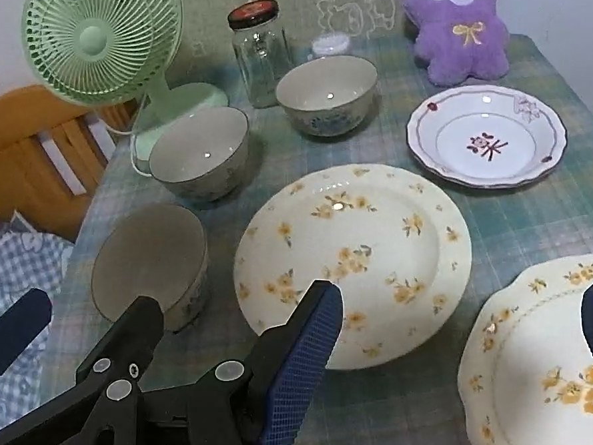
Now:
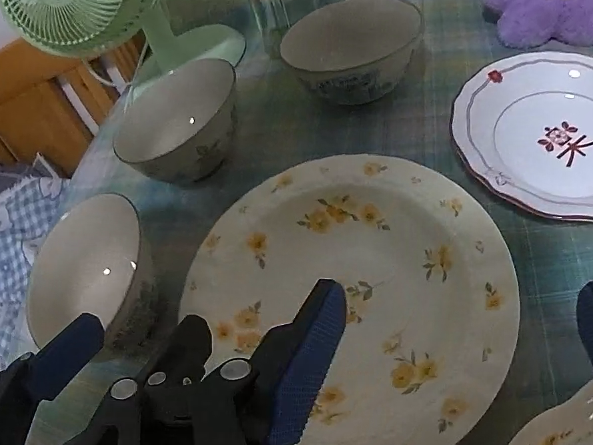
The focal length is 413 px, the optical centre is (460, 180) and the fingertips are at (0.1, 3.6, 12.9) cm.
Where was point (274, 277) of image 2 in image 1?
[298, 252]
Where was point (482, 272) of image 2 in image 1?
[443, 222]
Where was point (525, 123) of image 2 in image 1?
[457, 136]
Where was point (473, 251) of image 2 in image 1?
[435, 211]
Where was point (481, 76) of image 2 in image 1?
[423, 107]
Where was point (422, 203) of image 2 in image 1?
[397, 189]
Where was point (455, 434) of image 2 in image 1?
[444, 314]
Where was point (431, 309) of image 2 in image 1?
[413, 252]
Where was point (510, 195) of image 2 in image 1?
[453, 177]
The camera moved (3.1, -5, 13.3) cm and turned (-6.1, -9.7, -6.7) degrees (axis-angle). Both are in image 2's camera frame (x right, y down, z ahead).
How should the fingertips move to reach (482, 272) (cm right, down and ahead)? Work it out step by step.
Match in image 1: (443, 222)
Lens distortion: small
With the camera's turn undone = (443, 222) rotated by (6.1, 9.7, 6.7) degrees = (511, 180)
Parallax in y = 180 - 272 = -92 px
Pixels from centre = 180 - 180 = 0 px
Depth = (focal length * move down - pixels from centre * move ahead) / parallax = (413 * (-5) - 0 * 13.3) / (-92) = (-2065 - 0) / (-92) = -2065 / (-92) = 22.4 cm
Right of the camera = (x - centre x) * depth / focal length = (482 - 460) * 22.4 / 413 = 1.2 cm
Down from the camera = (y - centre y) * depth / focal length = (272 - 180) * 22.4 / 413 = 5.0 cm
From the fingertips = (right, down, depth) - fingertips = (1.2, 5.0, 22.4) - (0.1, 3.6, 12.9) = (1.1, 1.4, 9.5) cm
Between the fingers? no
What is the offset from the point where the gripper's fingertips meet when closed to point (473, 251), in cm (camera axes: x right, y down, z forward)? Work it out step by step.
Match in image 1: (435, 211)
Lens distortion: small
With the camera's turn undone = (435, 211) rotated by (6.1, 9.7, 6.7) degrees = (504, 168)
Parallax in y = 168 - 251 = -83 px
Pixels from centre = 168 - 180 = -12 px
Depth = (focal length * move down - pixels from centre * move ahead) / parallax = (413 * (-5) - (-12) * 13.3) / (-83) = (-2065 - (-159.6)) / (-83) = -1905.4 / (-83) = 23.0 cm
Right of the camera = (x - centre x) * depth / focal length = (473 - 460) * 23.0 / 413 = 0.7 cm
Down from the camera = (y - centre y) * depth / focal length = (251 - 180) * 23.0 / 413 = 4.0 cm
From the fingertips = (right, down, depth) - fingertips = (0.7, 4.0, 23.0) - (0.1, 3.6, 12.9) = (0.6, 0.4, 10.1) cm
Between the fingers? no
